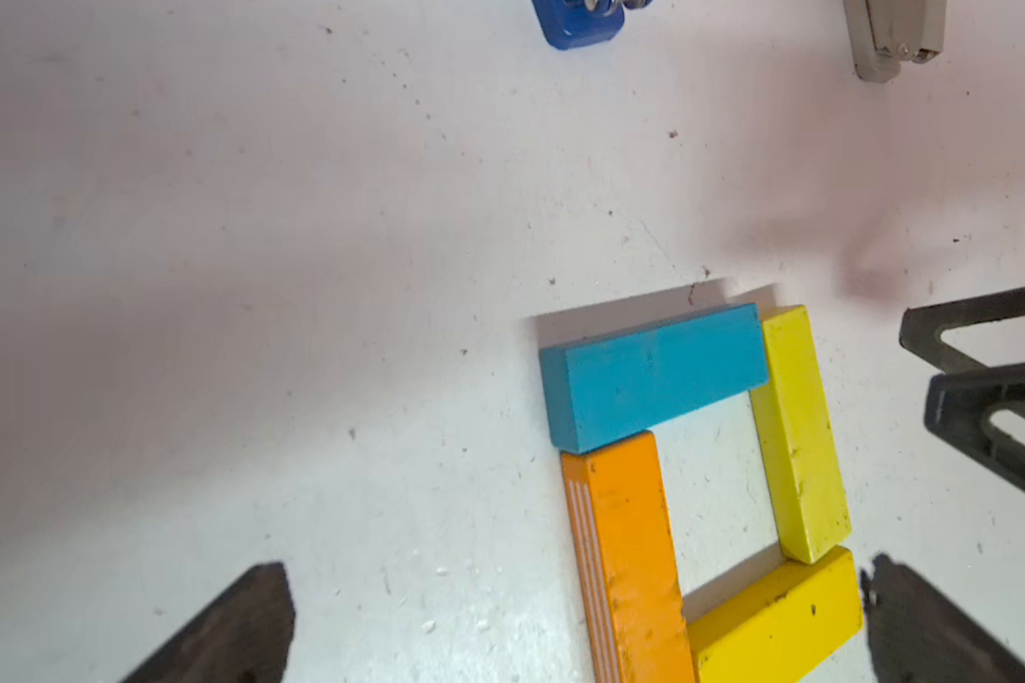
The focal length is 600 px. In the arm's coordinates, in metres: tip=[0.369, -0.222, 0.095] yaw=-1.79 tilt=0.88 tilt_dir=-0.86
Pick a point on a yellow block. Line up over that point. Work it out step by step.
Yellow block: at (759, 643)
Spot straight below the gripper: (401, 519)
Error right in the image ≈ 0.119 m
Error up in the image ≈ -0.048 m
Image right, in the arm's axes = (cos(yaw), sin(yaw)) = (cos(-1.79), sin(-1.79)) = (-0.217, -0.976)
Image up, in the arm's axes = (-sin(yaw), cos(yaw)) = (0.976, -0.217)
Move = error right × image right + error up × image up = 0.119 × (-0.217, -0.976) + (-0.048) × (0.976, -0.217) = (-0.073, -0.106) m
New position = tip + move = (0.369, -0.222) + (-0.073, -0.106) = (0.296, -0.328) m
Distance to move = √((-0.073)² + (-0.106)²) = 0.129 m
Lined up before moving (within 0.02 m)? 0.129 ≥ 0.02, so no
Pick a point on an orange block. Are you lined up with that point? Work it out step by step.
Orange block: at (614, 490)
Spot straight below the gripper: (401, 519)
Error right in the image ≈ 0.059 m
Error up in the image ≈ 0.003 m
Image right, in the arm's axes = (cos(yaw), sin(yaw)) = (cos(-1.79), sin(-1.79)) = (-0.217, -0.976)
Image up, in the arm's axes = (-sin(yaw), cos(yaw)) = (0.976, -0.217)
Move = error right × image right + error up × image up = 0.059 × (-0.217, -0.976) + 0.003 × (0.976, -0.217) = (-0.010, -0.058) m
New position = tip + move = (0.369, -0.222) + (-0.010, -0.058) = (0.359, -0.280) m
Distance to move = √((-0.010)² + (-0.058)²) = 0.059 m
Lined up (within 0.02 m)? 0.059 ≥ 0.02, so no
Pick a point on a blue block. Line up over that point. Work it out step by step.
Blue block: at (633, 377)
Spot straight below the gripper: (401, 519)
Error right in the image ≈ 0.065 m
Error up in the image ≈ 0.034 m
Image right, in the arm's axes = (cos(yaw), sin(yaw)) = (cos(-1.79), sin(-1.79)) = (-0.217, -0.976)
Image up, in the arm's axes = (-sin(yaw), cos(yaw)) = (0.976, -0.217)
Move = error right × image right + error up × image up = 0.065 × (-0.217, -0.976) + 0.034 × (0.976, -0.217) = (0.019, -0.071) m
New position = tip + move = (0.369, -0.222) + (0.019, -0.071) = (0.388, -0.293) m
Distance to move = √(0.019² + (-0.071)²) = 0.073 m
Lined up before moving (within 0.02 m)? 0.073 ≥ 0.02, so no
